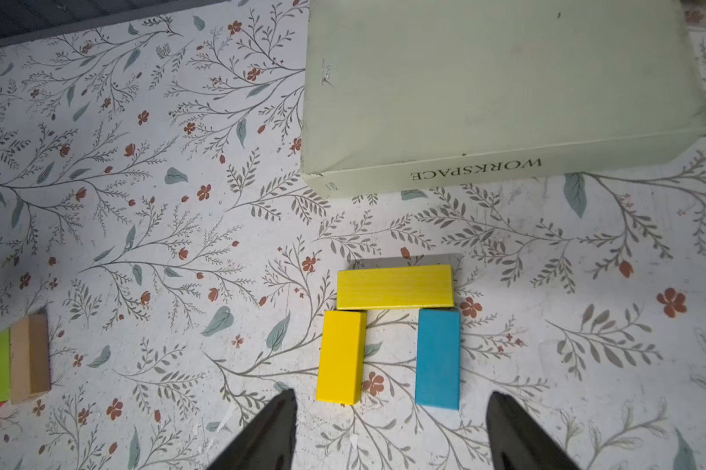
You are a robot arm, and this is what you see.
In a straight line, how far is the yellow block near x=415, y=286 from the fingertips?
4.9 in from the fingertips.
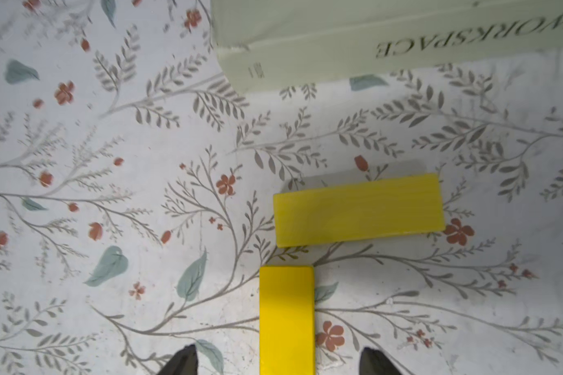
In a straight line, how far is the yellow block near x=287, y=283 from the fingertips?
2.2 in from the fingertips.
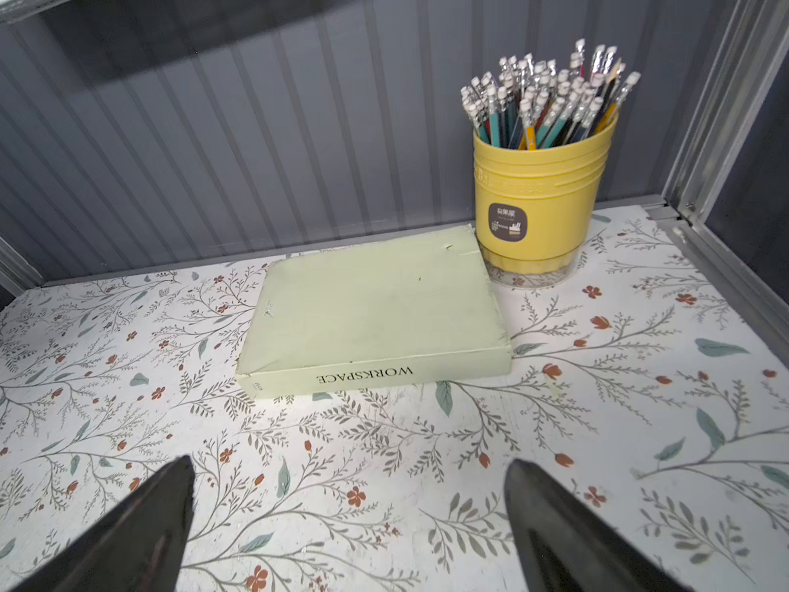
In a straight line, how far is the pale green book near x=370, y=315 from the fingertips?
10.3 in from the fingertips.
